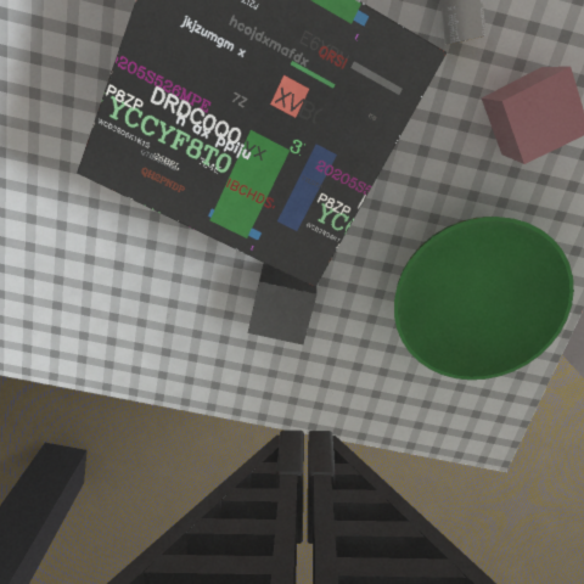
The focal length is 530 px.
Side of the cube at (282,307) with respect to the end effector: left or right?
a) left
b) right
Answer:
a
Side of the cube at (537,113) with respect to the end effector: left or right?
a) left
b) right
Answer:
b
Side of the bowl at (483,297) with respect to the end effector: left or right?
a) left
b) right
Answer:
b
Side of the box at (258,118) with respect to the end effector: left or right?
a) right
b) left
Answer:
b
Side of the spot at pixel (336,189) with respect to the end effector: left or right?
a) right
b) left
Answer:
a
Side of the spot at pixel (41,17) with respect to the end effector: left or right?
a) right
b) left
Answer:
b
